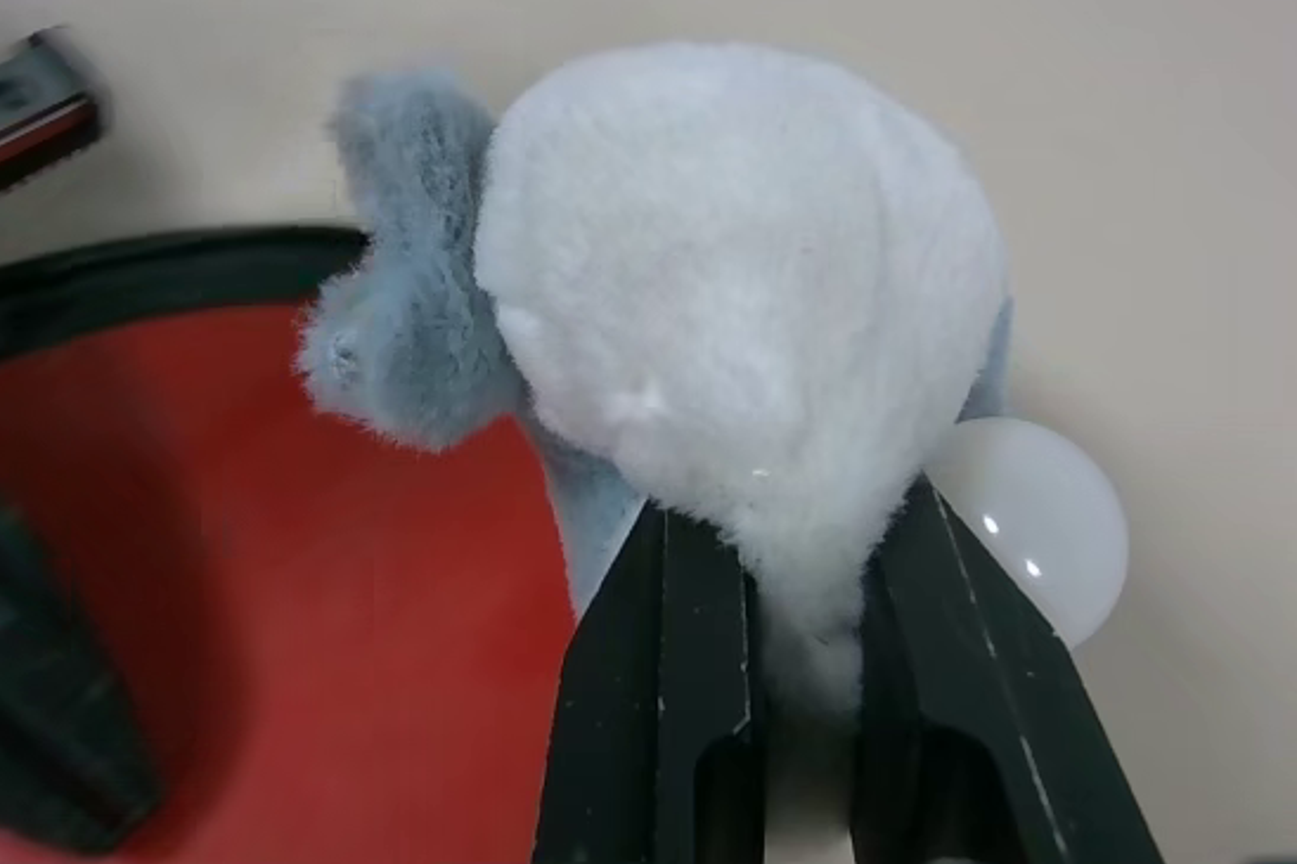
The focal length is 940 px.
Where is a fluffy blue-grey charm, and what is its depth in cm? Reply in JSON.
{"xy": [701, 299], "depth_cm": 7.0}
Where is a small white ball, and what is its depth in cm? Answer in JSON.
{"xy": [1044, 524], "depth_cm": 9.7}
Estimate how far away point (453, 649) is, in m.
0.15
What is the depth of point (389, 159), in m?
0.08
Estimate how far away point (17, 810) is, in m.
0.11
